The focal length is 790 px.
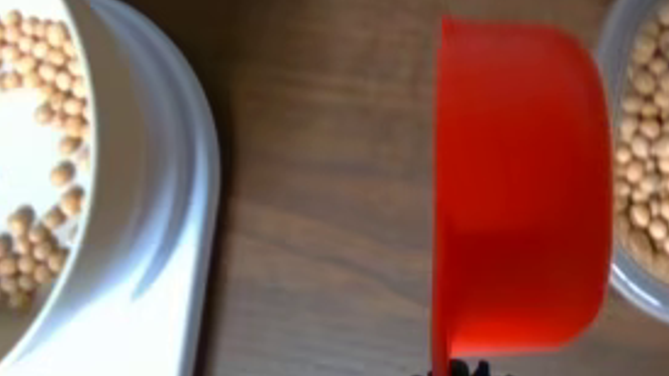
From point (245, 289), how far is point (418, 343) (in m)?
0.073

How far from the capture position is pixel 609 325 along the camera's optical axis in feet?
0.948

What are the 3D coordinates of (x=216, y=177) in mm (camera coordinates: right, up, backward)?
(-45, 4, -320)

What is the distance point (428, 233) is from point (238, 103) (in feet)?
0.309

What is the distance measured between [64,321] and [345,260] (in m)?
0.105

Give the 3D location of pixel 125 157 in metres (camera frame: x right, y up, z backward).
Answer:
(-0.065, 0.010, -0.260)

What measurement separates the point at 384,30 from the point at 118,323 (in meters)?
0.153

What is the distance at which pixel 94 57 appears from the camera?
0.241 meters

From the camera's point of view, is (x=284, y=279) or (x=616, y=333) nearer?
(x=616, y=333)

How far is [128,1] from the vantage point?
345 mm

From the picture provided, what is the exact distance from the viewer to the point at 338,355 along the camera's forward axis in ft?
1.040

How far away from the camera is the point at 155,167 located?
291mm

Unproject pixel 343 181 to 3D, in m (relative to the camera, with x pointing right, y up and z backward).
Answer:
(0.004, 0.002, -0.318)

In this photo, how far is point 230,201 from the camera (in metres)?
0.330

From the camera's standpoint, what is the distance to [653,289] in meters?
0.219

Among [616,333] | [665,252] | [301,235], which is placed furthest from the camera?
[301,235]

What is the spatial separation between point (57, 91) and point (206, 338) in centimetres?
11.2

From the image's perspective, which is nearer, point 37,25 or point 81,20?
point 81,20

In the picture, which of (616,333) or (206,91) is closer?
(616,333)

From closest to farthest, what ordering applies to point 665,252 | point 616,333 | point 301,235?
point 665,252 → point 616,333 → point 301,235

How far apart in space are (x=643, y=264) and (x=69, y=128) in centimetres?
20.6

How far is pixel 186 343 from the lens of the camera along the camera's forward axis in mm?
314

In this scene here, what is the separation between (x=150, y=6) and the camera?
1.123 feet
